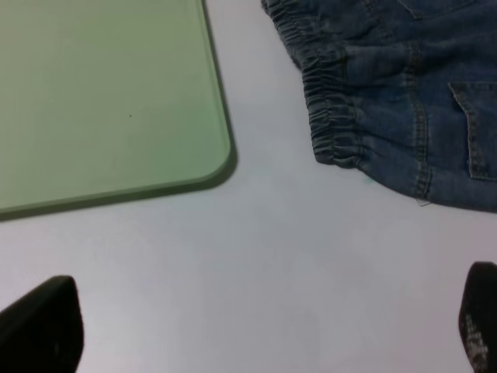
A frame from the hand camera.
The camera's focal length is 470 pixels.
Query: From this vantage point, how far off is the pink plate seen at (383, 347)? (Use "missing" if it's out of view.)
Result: missing
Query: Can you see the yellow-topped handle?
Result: no
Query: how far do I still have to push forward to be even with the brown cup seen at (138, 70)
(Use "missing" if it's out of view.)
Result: missing
